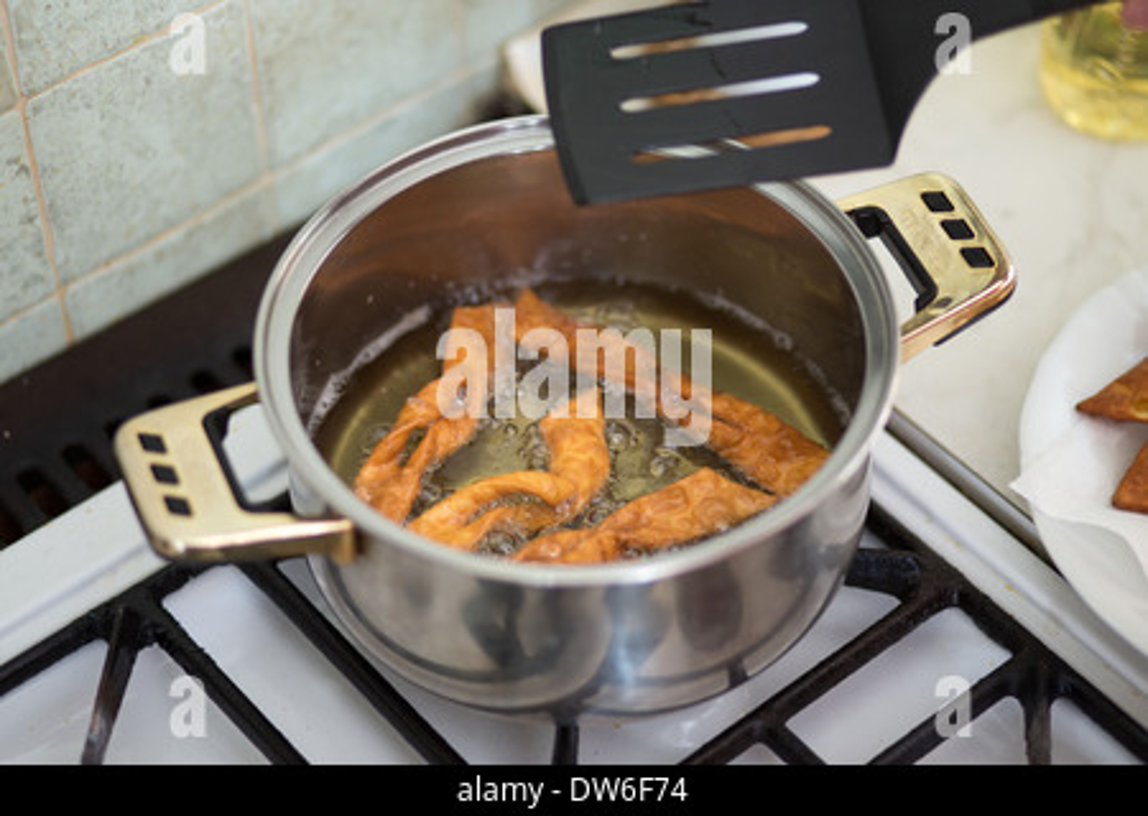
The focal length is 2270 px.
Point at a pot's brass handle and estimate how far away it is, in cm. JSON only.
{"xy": [210, 490], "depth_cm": 71.3}
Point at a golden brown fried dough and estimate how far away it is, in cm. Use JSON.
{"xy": [725, 411], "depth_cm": 84.5}
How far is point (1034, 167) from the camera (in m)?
1.00
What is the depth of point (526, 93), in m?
1.01
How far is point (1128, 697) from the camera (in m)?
0.80
